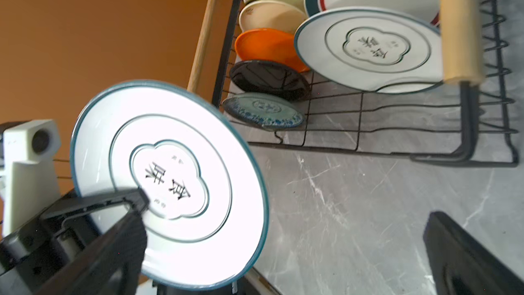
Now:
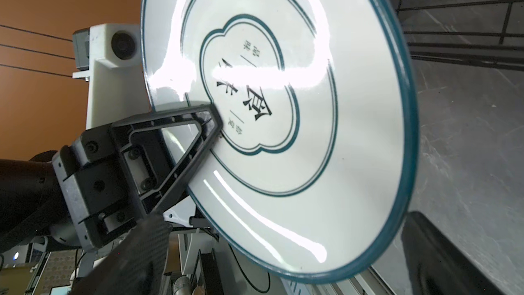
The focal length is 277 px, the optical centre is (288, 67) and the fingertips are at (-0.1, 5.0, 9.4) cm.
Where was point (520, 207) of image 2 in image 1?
[382, 238]
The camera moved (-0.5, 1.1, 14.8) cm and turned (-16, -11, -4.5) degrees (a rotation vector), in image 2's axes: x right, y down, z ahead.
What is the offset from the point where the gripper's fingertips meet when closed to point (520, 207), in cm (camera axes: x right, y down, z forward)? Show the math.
In image 1: (382, 238)
Lens distortion: small
With the camera's turn undone = (382, 238) rotated by (16, 11, 4.5) degrees = (419, 162)
Disparity in x = 419 - 520 = -101 px
Pixels from centre = 419 - 288 = 131 px
Depth = (focal length · move right - pixels from centre · move ahead) / disparity = (277 · (-0.5) - 131 · 14.8) / (-101) = (-138.5 - 1938.8) / (-101) = -2077.3 / (-101) = 20.6 cm
Right of the camera ≈ 17.3 cm
Down from the camera ≈ 9.8 cm
From the fingertips = (right, down, depth) - fingertips = (17.3, 9.8, 20.6) - (-0.1, 5.0, 9.4) = (17.4, 4.8, 11.2) cm
Between the fingers? no
